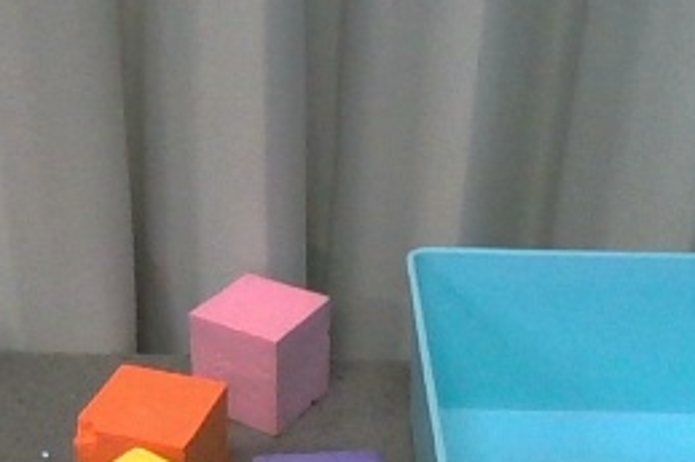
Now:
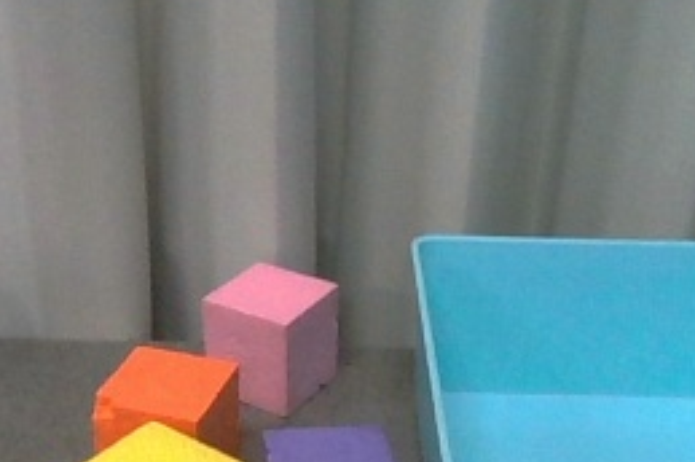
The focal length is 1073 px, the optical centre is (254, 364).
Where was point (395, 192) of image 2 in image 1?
[389, 199]
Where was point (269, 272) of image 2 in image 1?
[259, 285]
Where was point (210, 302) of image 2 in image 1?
[197, 316]
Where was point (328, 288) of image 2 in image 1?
[320, 302]
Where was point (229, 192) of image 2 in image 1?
[216, 200]
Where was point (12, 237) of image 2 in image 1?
out of view
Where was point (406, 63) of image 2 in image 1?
[400, 66]
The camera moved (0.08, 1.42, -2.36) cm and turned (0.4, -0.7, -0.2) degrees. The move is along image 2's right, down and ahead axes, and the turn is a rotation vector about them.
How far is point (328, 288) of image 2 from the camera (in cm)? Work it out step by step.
Same point in image 1: (320, 302)
Lens distortion: small
Without the rotation = (320, 302) rotated by (-0.4, 0.7, 0.2) degrees = (333, 310)
Parallax in y = 310 - 288 = 22 px
Pixels from centre = 310 - 364 = -54 px
Depth = (focal length · move down - pixels from centre · move ahead) / parallax = (1073 · 1.42 - (-54) · (-2.36)) / 22 = (1523.66 - 127.44) / 22 = 1396.22 / 22 = 63.5 cm
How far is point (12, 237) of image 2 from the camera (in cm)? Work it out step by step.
Same point in image 1: out of view, so can't triangulate
Depth by eye ≈ 68.4 cm
